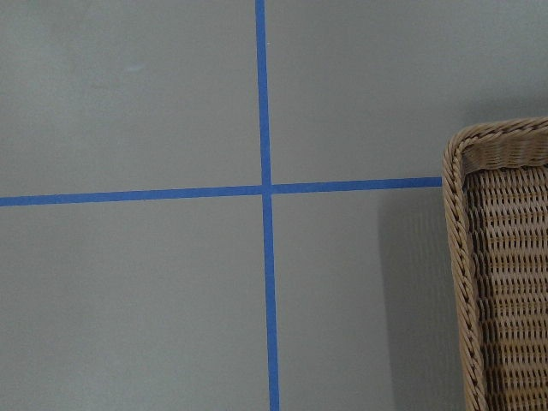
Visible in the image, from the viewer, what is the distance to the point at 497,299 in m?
0.382

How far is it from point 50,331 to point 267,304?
233mm

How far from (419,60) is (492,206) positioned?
6.58 inches

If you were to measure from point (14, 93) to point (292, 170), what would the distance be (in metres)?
0.323

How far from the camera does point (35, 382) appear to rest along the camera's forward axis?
16.47 inches

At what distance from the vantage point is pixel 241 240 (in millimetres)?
415

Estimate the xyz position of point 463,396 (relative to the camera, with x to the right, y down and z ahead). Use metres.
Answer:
(0.185, 0.185, 0.387)

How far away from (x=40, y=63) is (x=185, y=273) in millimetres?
286

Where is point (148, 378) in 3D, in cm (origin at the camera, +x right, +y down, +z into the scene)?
(-13.0, 17.7, 41.1)

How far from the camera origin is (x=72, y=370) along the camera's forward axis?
417 millimetres

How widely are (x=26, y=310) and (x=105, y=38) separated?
0.309 metres

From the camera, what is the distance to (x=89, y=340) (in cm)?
41.8

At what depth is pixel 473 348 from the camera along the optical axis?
33.0 cm

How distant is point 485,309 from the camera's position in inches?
14.99

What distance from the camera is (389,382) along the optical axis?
1.291 ft

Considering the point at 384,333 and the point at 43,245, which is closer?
the point at 384,333

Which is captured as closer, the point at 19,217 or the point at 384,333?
the point at 384,333

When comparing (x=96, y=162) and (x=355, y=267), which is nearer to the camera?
(x=355, y=267)

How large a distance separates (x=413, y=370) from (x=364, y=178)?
0.197 m

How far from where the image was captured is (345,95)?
0.417m

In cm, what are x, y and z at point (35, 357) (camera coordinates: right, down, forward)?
(-25.3, 16.0, 42.0)
